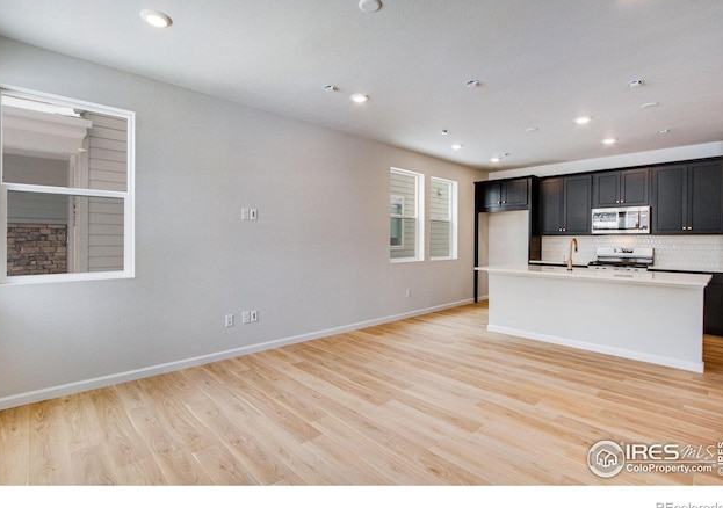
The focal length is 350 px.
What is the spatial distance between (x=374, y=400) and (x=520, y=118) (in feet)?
11.9

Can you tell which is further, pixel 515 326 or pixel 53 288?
pixel 515 326

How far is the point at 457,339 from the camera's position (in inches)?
181

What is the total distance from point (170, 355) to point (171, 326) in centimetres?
28

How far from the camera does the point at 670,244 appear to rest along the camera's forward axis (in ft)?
18.3

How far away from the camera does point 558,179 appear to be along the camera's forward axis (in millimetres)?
6429

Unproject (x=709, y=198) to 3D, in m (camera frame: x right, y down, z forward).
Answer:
(4.85, -0.77, 4.97)

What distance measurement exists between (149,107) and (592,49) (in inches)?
149

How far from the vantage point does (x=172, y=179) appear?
3.41 metres

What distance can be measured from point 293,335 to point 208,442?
2.15 metres

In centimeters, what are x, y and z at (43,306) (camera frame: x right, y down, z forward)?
(-253, 42, 281)

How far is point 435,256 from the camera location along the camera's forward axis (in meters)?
6.78

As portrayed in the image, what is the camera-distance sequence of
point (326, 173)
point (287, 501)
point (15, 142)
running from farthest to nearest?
point (326, 173), point (15, 142), point (287, 501)

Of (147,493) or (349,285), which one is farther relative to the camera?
(349,285)

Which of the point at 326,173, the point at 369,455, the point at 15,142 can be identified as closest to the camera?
the point at 369,455

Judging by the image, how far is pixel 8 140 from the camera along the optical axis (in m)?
2.78

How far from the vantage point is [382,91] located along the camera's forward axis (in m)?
3.50

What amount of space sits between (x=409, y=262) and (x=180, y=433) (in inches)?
165

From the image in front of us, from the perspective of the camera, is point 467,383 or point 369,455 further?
point 467,383

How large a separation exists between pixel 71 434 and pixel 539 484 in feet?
9.45

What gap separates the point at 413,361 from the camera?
3786mm

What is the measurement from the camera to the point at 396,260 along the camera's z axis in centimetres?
575

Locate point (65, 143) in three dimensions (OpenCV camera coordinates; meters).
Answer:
(-2.56, -0.96, 3.05)
